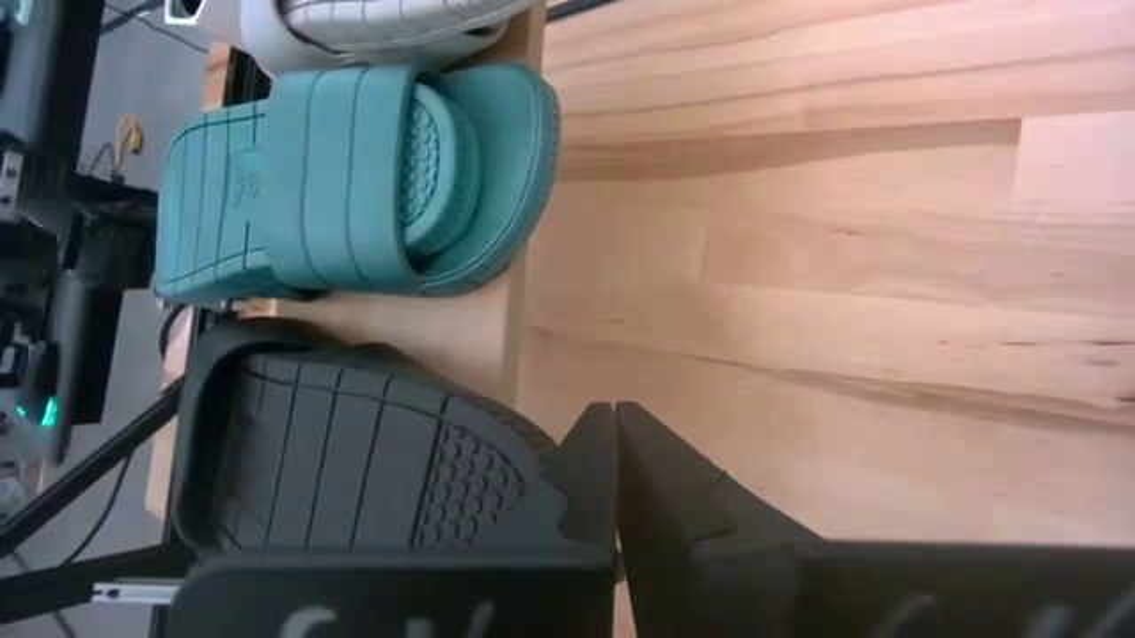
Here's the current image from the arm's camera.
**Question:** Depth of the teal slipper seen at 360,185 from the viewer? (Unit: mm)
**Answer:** 245

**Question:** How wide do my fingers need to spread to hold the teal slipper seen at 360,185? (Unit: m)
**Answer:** 0.096

